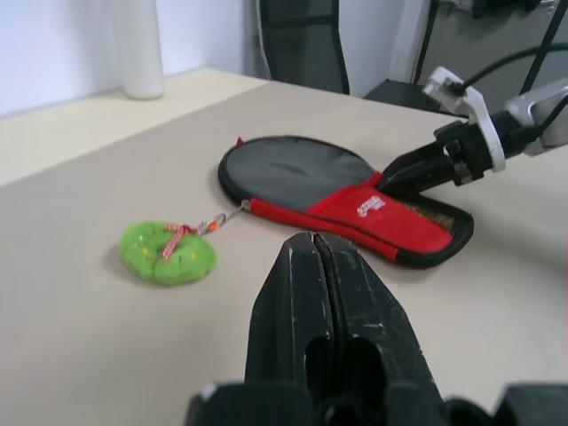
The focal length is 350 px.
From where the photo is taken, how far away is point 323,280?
0.070 meters

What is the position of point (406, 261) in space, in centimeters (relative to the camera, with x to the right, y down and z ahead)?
(10.0, 3.7, 28.5)

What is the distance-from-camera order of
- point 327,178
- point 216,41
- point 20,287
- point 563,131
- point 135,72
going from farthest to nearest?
point 216,41 → point 135,72 → point 327,178 → point 563,131 → point 20,287

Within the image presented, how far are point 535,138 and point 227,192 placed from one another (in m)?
0.293

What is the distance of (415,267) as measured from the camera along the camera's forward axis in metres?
0.288

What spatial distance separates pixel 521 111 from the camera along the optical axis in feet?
1.024

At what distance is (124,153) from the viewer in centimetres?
43.4

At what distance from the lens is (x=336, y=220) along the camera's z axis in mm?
315

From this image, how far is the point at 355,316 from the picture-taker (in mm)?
62

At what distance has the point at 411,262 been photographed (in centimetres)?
28.4

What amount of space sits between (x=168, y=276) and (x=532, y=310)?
0.270 m

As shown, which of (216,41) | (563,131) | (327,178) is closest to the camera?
(563,131)

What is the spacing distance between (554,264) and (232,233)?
0.283 metres

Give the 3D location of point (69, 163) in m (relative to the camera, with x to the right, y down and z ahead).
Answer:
(-0.250, -0.061, 0.406)

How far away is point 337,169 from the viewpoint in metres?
0.416

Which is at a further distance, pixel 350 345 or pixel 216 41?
pixel 216 41

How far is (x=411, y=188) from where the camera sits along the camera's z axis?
360mm

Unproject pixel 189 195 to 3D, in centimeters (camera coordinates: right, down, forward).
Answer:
(-9.6, -2.1, 35.9)

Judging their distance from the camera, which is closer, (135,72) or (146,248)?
(146,248)

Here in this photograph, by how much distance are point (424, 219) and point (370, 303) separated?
0.280m

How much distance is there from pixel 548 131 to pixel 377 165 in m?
0.187

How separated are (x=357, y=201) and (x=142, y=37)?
0.489 m
